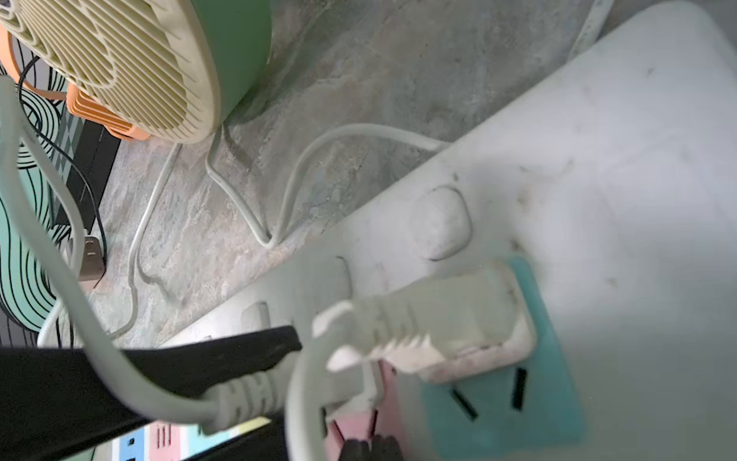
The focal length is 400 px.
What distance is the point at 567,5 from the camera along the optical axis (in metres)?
0.122

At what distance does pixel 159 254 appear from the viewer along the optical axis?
310mm

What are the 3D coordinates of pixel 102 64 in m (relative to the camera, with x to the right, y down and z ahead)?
(-0.131, -0.077, 0.194)

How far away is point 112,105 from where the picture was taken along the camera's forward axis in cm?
24.7

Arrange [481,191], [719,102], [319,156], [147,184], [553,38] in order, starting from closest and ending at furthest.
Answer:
[719,102] < [481,191] < [553,38] < [319,156] < [147,184]

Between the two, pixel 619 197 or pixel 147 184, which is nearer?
pixel 619 197

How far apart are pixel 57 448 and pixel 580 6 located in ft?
0.536

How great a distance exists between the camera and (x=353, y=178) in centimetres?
17.3

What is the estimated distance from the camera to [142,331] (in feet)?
0.994

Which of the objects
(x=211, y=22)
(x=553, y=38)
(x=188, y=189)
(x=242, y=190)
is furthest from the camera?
(x=188, y=189)

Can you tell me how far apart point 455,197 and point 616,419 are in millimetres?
55

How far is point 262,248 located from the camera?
212 millimetres

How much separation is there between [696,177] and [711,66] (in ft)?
0.061

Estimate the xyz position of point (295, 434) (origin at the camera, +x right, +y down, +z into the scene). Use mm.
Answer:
(-13, 33, 69)

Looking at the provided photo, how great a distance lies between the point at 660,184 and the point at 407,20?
0.126 m

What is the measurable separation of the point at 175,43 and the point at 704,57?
6.84 inches

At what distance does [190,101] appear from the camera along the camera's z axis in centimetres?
19.7

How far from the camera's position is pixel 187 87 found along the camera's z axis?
0.187 metres

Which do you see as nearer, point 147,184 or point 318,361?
point 318,361

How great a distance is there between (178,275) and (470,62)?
23.4 cm

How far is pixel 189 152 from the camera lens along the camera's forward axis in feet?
1.012

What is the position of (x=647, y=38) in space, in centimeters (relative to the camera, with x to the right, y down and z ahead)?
(5.4, -3.4, 7.8)

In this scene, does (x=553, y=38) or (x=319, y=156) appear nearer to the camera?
(x=553, y=38)
